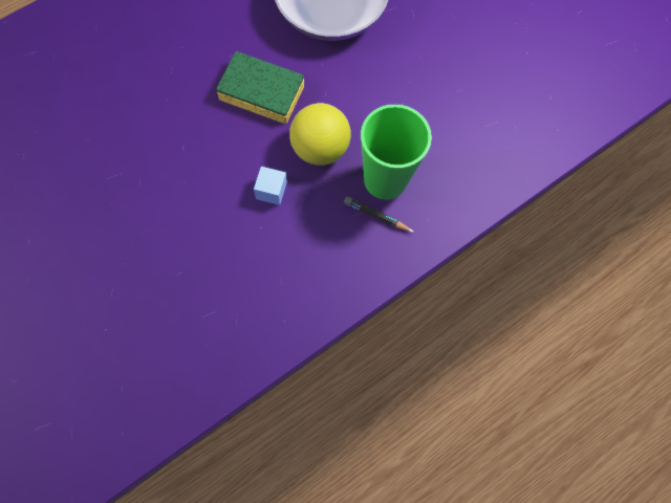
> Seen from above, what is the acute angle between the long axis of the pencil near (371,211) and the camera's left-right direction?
27°.
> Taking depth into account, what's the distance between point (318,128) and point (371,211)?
4.4in.
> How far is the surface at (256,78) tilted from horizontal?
0°.
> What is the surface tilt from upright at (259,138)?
90°.
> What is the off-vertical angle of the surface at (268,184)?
90°.
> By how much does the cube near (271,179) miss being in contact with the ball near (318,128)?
1.0in.
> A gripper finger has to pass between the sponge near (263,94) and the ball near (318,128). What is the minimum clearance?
0.7in.
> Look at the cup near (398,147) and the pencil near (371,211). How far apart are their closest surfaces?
0.6in.
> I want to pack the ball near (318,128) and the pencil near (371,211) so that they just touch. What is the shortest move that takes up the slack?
1.7in.
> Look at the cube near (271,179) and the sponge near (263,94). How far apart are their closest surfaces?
2.9in.
